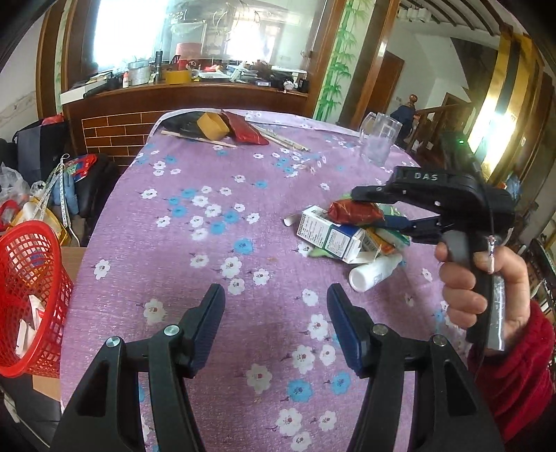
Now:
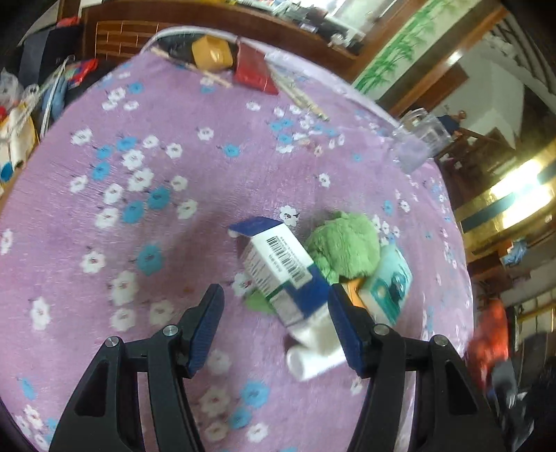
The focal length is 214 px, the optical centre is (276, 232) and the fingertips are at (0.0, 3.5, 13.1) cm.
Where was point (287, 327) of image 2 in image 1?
[342, 258]
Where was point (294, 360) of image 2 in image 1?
[356, 278]
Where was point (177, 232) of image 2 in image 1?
[254, 229]
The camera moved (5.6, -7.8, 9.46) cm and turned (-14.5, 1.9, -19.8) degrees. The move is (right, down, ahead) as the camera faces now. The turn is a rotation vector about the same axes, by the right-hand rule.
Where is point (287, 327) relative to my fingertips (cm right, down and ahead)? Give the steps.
In image 1: (342, 258)
Lens distortion: small
Without the rotation = (342, 258) rotated by (14.5, -1.9, 19.8) degrees = (330, 224)
Parallax in y = 224 - 327 = -103 px
Pixels from centre = 224 - 232 = -8 px
Depth = (focal length * move down - pixels from centre * move ahead) / parallax = (214 * (-7.8) - (-8) * 9.46) / (-103) = (-1669.2 - (-75.68)) / (-103) = -1593.52 / (-103) = 15.5 cm
Right of the camera: about 0.9 cm
Down from the camera: about 7.3 cm
Offset = (right, down, depth) - fingertips = (0.9, 7.3, 15.5) - (0.0, 3.5, 13.1) = (0.9, 3.8, 2.4) cm
Would the fingertips close on that exact spot? no
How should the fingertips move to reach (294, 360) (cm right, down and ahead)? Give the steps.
In image 1: (356, 278)
Lens distortion: too large to triangulate
Estimated depth: about 14.4 cm
Right of the camera: about 1.4 cm
Down from the camera: about 9.9 cm
Offset = (right, down, depth) - fingertips = (1.4, 9.9, 14.4) - (0.0, 3.5, 13.1) = (1.4, 6.4, 1.3) cm
Would the fingertips close on that exact spot? no
